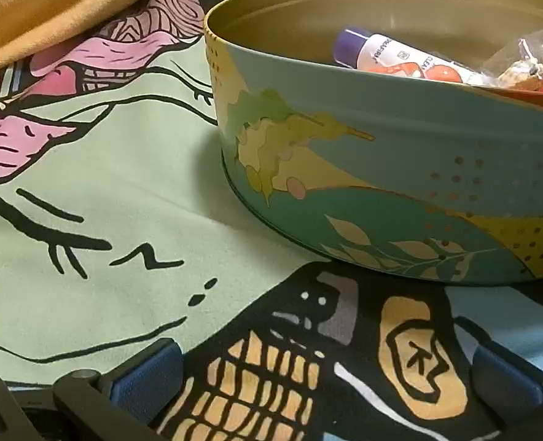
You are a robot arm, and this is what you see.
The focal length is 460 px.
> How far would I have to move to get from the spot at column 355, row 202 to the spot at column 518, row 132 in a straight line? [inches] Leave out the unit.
2.6
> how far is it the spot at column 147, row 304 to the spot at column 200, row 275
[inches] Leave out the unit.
1.0
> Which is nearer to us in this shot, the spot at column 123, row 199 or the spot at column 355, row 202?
spot at column 355, row 202
